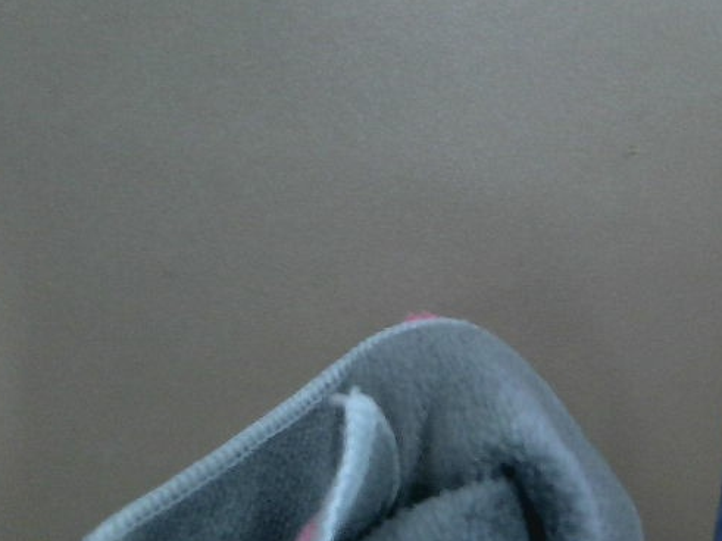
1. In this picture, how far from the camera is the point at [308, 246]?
17.8 centimeters
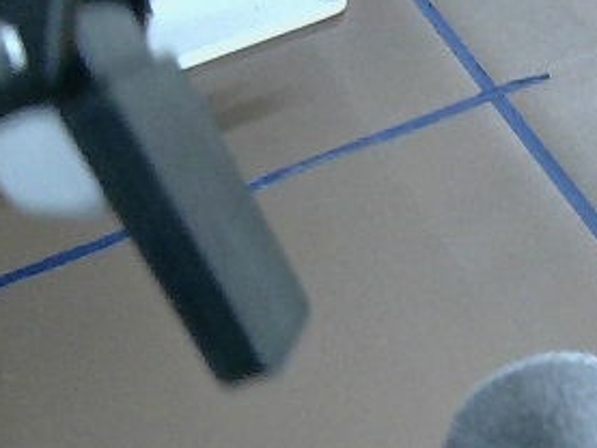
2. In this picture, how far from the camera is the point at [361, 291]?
53.7 centimeters
